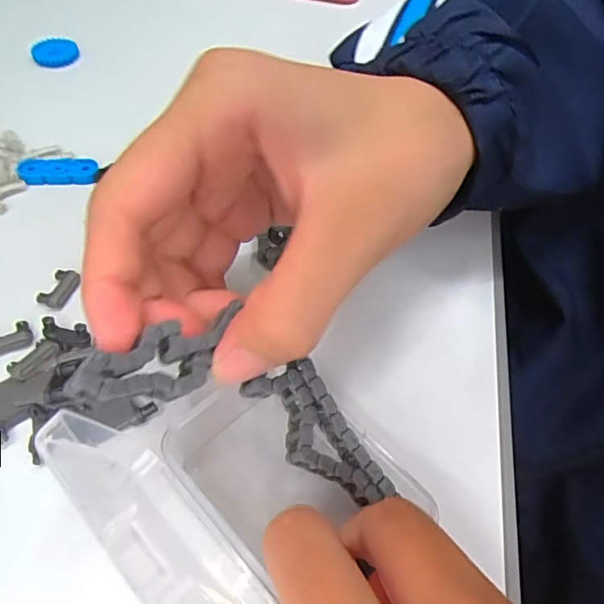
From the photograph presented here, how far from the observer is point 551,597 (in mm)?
265

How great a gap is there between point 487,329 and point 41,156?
230 mm

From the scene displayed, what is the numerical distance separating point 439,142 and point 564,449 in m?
0.23

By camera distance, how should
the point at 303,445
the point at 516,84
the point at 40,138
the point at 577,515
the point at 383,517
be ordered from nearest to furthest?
the point at 383,517, the point at 303,445, the point at 516,84, the point at 577,515, the point at 40,138

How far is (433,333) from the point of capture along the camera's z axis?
8.53 inches

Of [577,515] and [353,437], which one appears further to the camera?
[577,515]

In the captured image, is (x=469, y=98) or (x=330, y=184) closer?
(x=330, y=184)

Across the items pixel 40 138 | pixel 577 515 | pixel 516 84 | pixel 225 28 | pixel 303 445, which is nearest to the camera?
pixel 303 445

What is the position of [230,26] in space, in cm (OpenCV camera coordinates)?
(-6.1, -23.5, 43.9)

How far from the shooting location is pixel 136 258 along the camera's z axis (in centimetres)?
14.0

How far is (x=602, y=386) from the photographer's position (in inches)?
11.32

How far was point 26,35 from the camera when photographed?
48.3cm

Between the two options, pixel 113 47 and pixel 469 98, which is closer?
pixel 469 98

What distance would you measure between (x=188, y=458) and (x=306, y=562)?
0.269ft

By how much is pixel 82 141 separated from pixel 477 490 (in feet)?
1.91

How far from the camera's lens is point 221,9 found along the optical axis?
0.42 m

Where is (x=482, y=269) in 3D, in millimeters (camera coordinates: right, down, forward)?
(83, -15, 237)

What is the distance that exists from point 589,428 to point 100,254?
280 millimetres

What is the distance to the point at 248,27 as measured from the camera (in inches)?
17.06

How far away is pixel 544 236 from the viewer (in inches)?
10.97

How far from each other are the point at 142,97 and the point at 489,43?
0.46 metres

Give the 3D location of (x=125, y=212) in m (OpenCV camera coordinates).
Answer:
(-0.046, -0.023, 0.134)

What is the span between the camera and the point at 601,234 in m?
0.27
